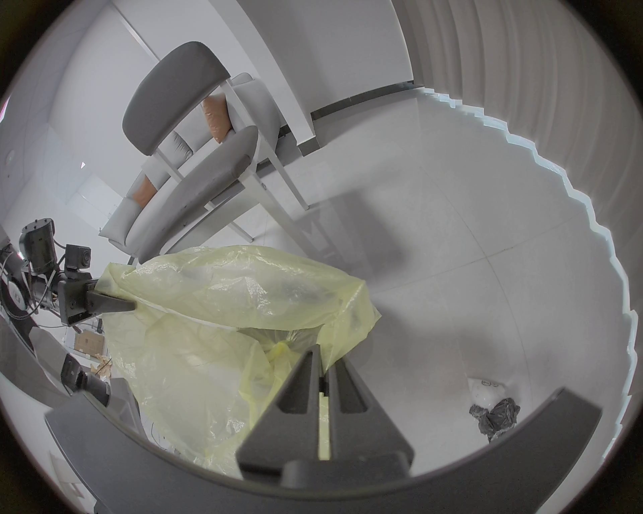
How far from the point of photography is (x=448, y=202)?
526 mm

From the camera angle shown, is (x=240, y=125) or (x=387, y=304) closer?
(x=387, y=304)

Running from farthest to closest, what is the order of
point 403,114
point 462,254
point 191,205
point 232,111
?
point 403,114
point 232,111
point 462,254
point 191,205

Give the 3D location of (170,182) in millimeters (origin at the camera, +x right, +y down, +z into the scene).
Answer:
(-1293, -643, 1134)

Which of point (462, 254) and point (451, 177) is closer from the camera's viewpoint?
point (462, 254)

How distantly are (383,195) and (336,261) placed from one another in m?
0.339

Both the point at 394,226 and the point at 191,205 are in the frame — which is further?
the point at 394,226

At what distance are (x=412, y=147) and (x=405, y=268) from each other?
0.686 m

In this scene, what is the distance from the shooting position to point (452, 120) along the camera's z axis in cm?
74.2

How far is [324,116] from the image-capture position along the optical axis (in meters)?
1.425

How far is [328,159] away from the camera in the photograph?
3.164 ft

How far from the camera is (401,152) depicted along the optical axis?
753mm

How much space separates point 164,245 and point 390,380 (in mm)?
630

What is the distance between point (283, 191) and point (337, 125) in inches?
30.64

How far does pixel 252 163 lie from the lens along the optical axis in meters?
0.275

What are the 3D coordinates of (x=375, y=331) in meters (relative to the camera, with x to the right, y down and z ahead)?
(0.150, 0.204, 0.444)

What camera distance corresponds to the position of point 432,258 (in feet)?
1.542

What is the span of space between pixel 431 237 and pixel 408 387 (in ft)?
1.449

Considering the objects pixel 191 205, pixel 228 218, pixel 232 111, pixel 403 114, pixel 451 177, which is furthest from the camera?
pixel 403 114

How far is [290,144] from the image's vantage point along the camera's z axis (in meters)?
1.337

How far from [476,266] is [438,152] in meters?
0.598

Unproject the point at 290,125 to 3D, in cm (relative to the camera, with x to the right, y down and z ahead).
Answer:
(-19.6, -83.7, 93.3)

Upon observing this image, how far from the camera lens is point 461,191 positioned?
0.523m
